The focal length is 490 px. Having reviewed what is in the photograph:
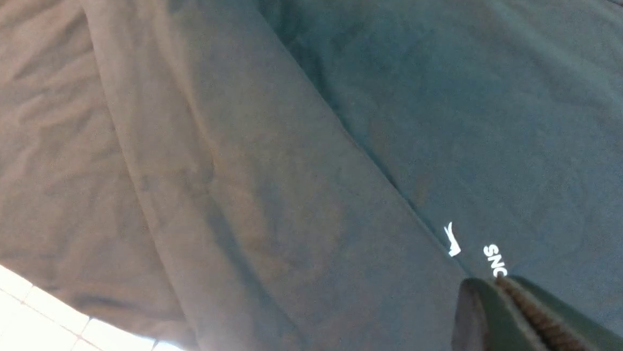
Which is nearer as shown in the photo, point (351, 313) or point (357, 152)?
point (351, 313)

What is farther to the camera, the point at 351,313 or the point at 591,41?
the point at 591,41

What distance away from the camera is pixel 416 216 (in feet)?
1.124

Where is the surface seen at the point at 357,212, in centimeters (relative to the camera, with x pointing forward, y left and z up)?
(34.5, -3.3, -2.7)

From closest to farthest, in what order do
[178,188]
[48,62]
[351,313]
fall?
[351,313] < [178,188] < [48,62]

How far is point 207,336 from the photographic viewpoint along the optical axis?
325 mm

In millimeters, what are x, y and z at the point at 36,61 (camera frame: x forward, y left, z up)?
(391, 217, 90)

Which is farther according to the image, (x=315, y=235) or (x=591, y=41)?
(x=591, y=41)

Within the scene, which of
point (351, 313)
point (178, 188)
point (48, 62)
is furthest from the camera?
point (48, 62)

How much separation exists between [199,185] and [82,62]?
0.464 ft

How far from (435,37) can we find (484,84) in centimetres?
5.3

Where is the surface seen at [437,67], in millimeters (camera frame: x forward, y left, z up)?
(375, -96, 83)

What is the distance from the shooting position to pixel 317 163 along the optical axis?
0.357 metres

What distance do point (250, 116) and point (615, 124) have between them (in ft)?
0.876

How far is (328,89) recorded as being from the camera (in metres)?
0.374

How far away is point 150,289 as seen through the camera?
336 mm

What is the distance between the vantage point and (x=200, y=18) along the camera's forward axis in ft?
1.294

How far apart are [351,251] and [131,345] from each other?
0.528ft

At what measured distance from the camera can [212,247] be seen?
0.342 m

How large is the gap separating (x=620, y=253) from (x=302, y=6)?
11.57 inches

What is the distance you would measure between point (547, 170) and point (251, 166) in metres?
0.212

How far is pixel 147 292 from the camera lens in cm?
33.5

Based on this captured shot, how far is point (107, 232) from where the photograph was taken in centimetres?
34.9
